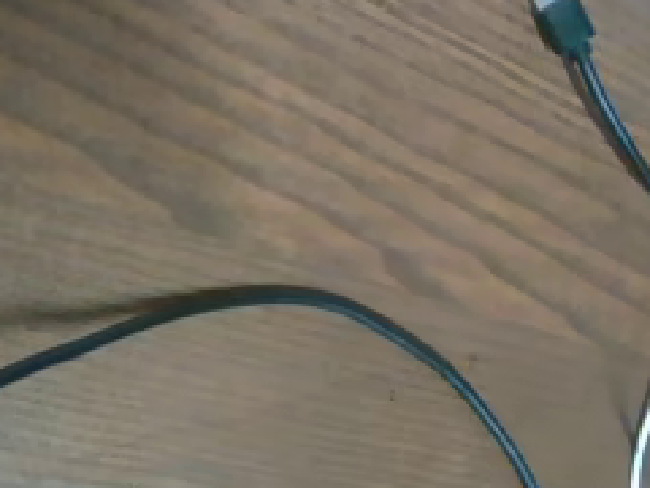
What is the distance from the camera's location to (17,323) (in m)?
0.234

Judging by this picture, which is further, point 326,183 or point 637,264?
point 637,264

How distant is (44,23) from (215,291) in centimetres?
9.3

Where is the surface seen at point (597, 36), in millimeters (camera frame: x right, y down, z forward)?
(102, -79, 376)

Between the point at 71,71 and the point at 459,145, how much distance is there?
0.145 meters

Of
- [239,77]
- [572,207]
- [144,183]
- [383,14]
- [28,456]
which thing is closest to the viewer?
[28,456]

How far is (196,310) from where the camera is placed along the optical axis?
0.266 meters

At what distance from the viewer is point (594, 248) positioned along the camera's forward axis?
37.1 centimetres

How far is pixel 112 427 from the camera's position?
249 mm

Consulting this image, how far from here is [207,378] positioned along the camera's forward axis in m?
0.268

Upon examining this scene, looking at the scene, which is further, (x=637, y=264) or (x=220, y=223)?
(x=637, y=264)

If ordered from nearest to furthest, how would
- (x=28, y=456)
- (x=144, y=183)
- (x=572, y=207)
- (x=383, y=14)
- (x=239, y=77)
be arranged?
1. (x=28, y=456)
2. (x=144, y=183)
3. (x=239, y=77)
4. (x=383, y=14)
5. (x=572, y=207)

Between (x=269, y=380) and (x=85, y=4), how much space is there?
0.127 metres

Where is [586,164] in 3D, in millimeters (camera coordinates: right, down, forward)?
(97, -30, 370)

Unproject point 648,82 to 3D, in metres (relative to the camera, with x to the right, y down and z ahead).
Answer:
(0.126, -0.063, 0.393)

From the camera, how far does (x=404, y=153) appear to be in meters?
0.318

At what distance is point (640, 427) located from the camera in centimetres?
38.4

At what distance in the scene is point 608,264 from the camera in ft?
1.231

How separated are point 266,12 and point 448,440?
161 millimetres

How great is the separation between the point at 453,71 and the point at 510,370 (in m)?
0.110

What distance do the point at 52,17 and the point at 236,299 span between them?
100mm

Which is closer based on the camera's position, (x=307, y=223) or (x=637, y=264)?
(x=307, y=223)

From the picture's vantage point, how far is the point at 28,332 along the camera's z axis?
9.27 inches
